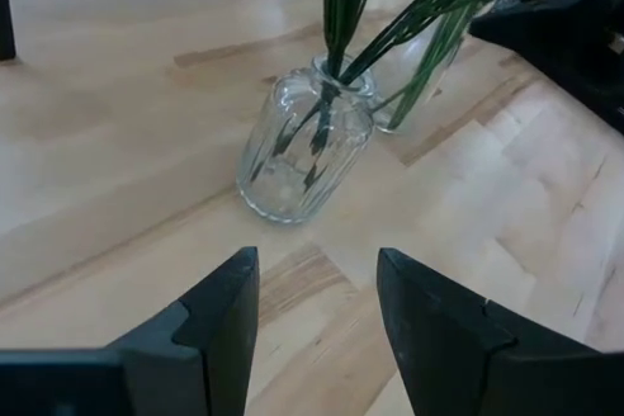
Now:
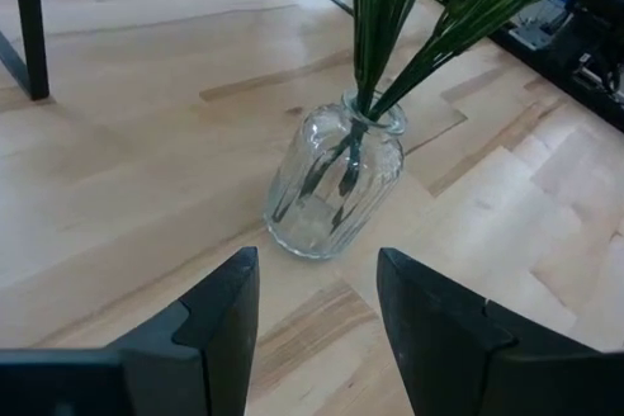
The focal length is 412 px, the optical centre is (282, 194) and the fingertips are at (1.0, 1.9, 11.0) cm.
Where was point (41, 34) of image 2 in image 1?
out of view
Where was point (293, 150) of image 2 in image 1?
[264, 112]
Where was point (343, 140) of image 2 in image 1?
[313, 103]
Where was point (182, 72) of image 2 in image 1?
[156, 37]
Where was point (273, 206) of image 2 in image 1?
[245, 169]
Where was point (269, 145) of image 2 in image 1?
[244, 111]
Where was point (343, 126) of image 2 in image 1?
[314, 89]
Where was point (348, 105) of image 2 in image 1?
[318, 68]
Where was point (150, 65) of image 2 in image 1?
[123, 28]
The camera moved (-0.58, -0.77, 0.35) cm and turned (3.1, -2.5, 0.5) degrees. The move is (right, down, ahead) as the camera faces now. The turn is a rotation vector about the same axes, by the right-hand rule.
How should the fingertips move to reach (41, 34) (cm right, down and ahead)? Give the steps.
In image 1: out of view, so can't triangulate
Estimated depth ≈ 23.1 cm
Right of the camera ≈ -13.7 cm
Down from the camera ≈ -9.0 cm
Offset = (right, down, depth) − fingertips = (-13.7, -9.0, 23.1) − (1.0, 1.9, 11.0) = (-14.7, -10.9, 12.1) cm
Between the fingers? no
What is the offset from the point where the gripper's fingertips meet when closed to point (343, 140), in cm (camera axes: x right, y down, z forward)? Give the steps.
In image 1: (313, 103)
Lens distortion: small
With the camera's turn undone = (313, 103) rotated by (-3.1, 2.5, -0.5) degrees = (330, 125)
Disparity in y = 125 − 140 = -15 px
Pixels from centre = 125 − 194 = -69 px
Depth = (focal length × move down − pixels from centre × move ahead) / disparity = (412 × (-0.77) − (-69) × 0.35) / (-15) = (-317.24 − (-24.15)) / (-15) = -293.09 / (-15) = 19.5 cm
Right of the camera = (x − centre x) × depth / focal length = (343 − 282) × 19.5 / 412 = 2.9 cm
Down from the camera = (y − centre y) × depth / focal length = (140 − 194) × 19.5 / 412 = -2.6 cm
Offset = (right, down, depth) − fingertips = (2.9, -2.6, 19.5) − (1.0, 1.9, 11.0) = (1.9, -4.5, 8.5) cm
Between the fingers? no
